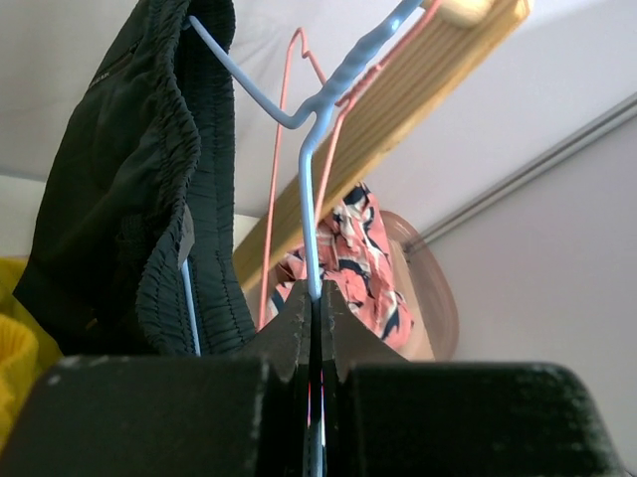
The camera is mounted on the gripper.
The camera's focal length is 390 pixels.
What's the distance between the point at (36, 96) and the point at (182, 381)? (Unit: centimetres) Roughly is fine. about 56 cm
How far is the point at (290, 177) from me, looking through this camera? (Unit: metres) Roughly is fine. about 0.70 m
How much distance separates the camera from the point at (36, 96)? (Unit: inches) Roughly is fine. about 18 in
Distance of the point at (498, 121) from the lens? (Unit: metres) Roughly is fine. about 0.67 m
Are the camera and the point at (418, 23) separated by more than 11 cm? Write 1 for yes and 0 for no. 1
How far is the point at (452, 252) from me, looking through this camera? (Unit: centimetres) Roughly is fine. about 98 cm
